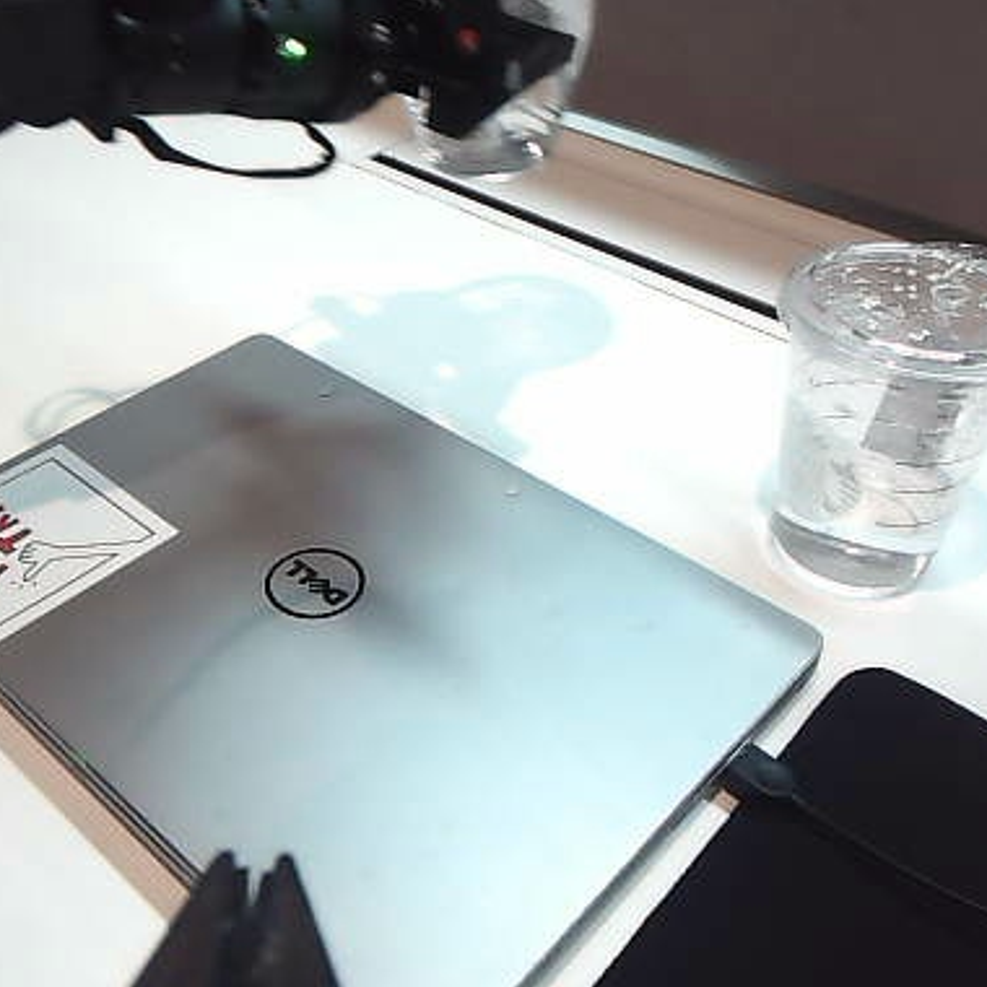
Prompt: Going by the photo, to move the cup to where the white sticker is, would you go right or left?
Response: Left

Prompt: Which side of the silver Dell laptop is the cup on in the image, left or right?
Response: Right

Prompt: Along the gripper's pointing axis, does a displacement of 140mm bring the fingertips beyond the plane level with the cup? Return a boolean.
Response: False

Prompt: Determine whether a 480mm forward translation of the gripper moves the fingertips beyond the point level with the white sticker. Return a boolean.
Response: True

